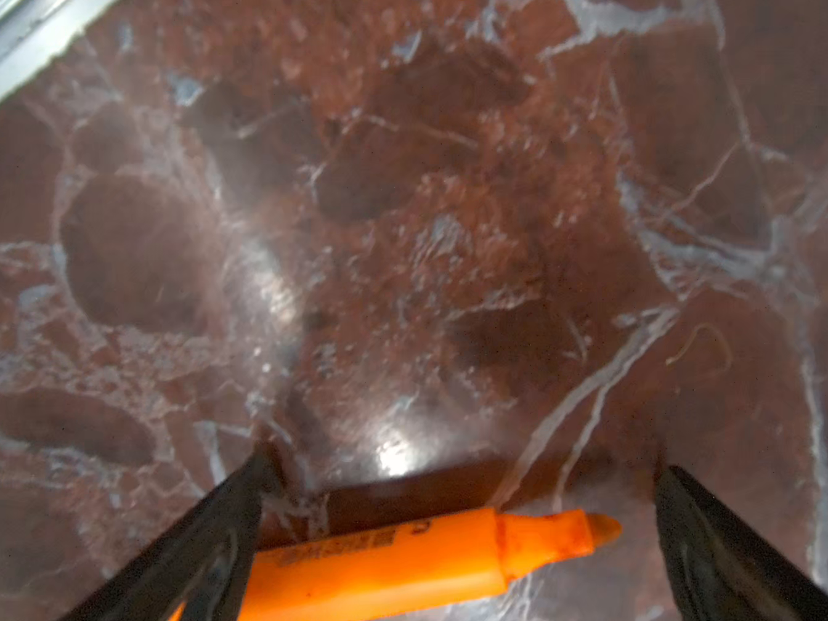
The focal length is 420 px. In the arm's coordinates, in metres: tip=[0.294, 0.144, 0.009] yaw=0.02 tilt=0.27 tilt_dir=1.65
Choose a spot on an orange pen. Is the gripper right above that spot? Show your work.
Orange pen: at (424, 564)
Spot straight below the gripper: (453, 484)
Offset right in the picture ≈ -0.006 m
Offset up in the picture ≈ -0.010 m
Picture right, in the arm's axes = (cos(yaw), sin(yaw)) = (cos(0.02), sin(0.02)) = (1.000, 0.020)
Picture up, in the arm's axes = (-sin(yaw), cos(yaw)) = (-0.020, 1.000)
Move = offset right × picture right + offset up × picture up = -0.006 × (1.000, 0.020) + (-0.010) × (-0.020, 1.000) = (-0.006, -0.010) m
Goal = tip + move = (0.294, 0.144) + (-0.006, -0.010) = (0.288, 0.134) m
Distance to move = √((-0.006)² + (-0.010)²) = 0.012 m
Lined up (within 0.02 m)? 0.012 < 0.02, so yes
